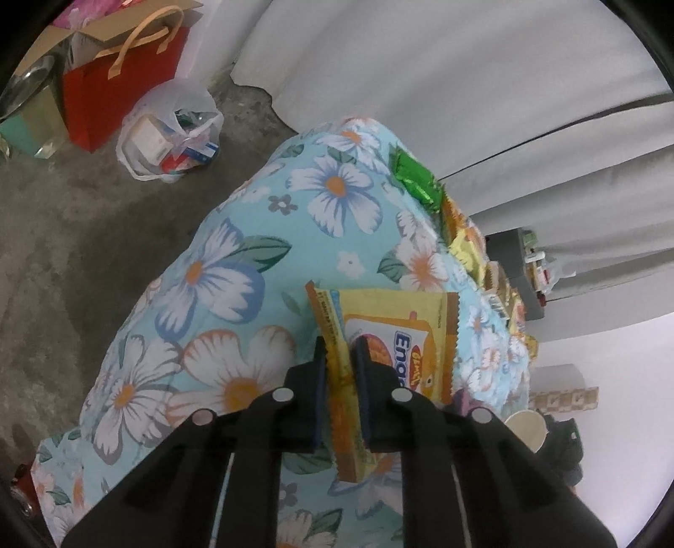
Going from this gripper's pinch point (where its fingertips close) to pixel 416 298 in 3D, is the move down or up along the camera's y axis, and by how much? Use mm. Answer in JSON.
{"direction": "up", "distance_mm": 26}

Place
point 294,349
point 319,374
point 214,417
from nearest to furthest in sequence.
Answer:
point 214,417 → point 319,374 → point 294,349

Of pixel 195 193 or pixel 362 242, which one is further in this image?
pixel 195 193

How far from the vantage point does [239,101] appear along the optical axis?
2.374 ft

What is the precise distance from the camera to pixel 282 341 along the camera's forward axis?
122 mm

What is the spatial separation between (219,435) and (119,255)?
61.8 centimetres

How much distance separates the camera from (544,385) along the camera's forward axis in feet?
4.688

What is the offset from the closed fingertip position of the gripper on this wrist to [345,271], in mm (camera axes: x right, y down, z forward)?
(5, -42, 26)

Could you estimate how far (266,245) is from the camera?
5.37 inches

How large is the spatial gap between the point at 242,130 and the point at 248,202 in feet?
2.538

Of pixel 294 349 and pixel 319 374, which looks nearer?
pixel 319 374

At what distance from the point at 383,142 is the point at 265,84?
833 mm

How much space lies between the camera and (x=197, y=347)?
105 mm

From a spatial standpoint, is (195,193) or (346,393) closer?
(346,393)

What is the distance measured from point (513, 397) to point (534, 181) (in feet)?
2.836

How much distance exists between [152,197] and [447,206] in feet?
2.161

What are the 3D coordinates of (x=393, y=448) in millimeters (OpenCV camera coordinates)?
(17, 49, 64)

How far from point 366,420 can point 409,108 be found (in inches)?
37.16

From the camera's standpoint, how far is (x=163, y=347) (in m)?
0.100

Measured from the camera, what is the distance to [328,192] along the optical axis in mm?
168

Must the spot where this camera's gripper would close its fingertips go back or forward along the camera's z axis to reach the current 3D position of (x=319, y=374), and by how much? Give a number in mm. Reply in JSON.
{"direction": "back", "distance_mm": 38}

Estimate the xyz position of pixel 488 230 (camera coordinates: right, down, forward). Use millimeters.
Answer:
(693, -241, 1032)

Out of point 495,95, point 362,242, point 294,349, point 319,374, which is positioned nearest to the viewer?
point 319,374

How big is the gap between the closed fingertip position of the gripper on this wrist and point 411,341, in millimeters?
43

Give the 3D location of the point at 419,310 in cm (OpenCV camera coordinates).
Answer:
(4.9, 1.6, 14.9)

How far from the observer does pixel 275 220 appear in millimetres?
145

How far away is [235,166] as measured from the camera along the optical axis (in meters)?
0.680
